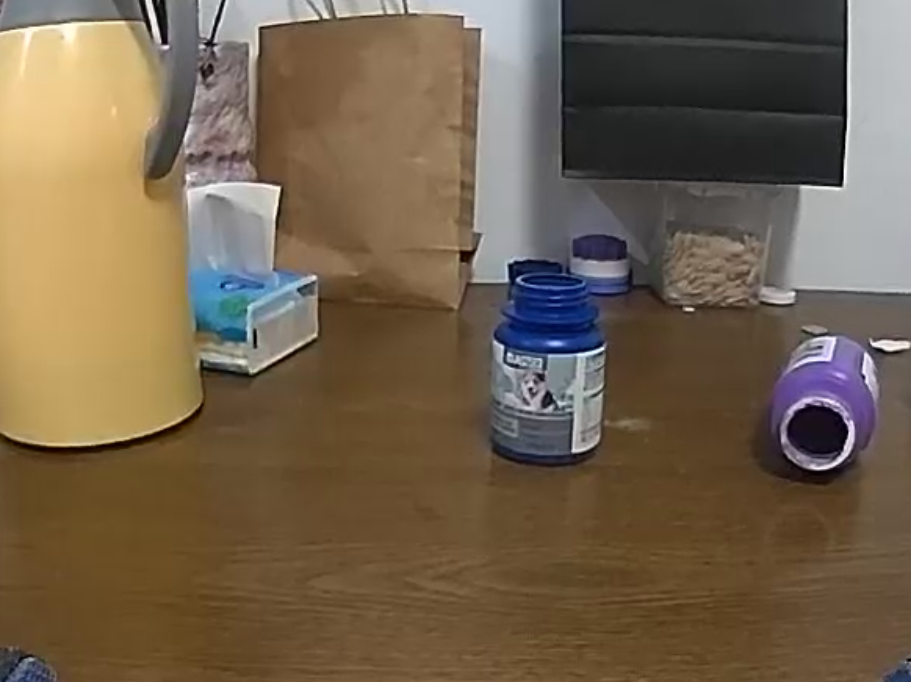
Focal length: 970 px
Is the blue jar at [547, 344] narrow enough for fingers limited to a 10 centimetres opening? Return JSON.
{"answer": true}
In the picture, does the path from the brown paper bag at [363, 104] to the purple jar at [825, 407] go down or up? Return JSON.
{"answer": "down"}
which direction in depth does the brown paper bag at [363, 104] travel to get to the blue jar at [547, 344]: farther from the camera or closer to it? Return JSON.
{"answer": "closer"}
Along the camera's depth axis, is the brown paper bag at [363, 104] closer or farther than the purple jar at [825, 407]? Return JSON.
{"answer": "farther"}
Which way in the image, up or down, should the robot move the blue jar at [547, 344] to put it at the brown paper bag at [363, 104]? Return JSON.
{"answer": "up"}
